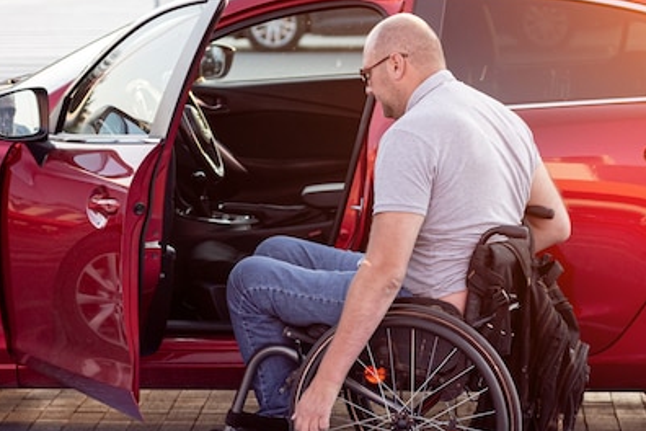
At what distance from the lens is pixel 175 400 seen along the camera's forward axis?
6949mm

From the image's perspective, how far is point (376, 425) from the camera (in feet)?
18.0

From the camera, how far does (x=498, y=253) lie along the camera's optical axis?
528 centimetres

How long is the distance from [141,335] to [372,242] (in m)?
1.10

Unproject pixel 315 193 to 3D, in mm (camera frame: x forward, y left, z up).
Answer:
(6780, 27, 80)

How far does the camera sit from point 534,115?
6011 mm

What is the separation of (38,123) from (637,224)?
76.5 inches

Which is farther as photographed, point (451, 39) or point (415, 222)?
point (451, 39)

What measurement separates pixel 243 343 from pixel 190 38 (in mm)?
1128

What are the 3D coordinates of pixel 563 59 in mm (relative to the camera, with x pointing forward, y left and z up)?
(6198, -797, 516)

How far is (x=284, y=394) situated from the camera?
18.2ft

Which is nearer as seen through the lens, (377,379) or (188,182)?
(377,379)

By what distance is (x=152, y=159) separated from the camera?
584 centimetres

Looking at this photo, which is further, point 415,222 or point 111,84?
point 111,84

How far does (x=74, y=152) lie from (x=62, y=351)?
0.64m

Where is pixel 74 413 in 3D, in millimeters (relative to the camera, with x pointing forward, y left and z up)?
(6816, 909, -725)

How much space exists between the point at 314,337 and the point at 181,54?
1133 millimetres

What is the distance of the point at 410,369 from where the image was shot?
5.37m

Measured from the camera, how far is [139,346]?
5845 millimetres

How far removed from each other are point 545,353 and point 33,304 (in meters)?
1.71

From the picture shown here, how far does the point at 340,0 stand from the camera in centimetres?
617
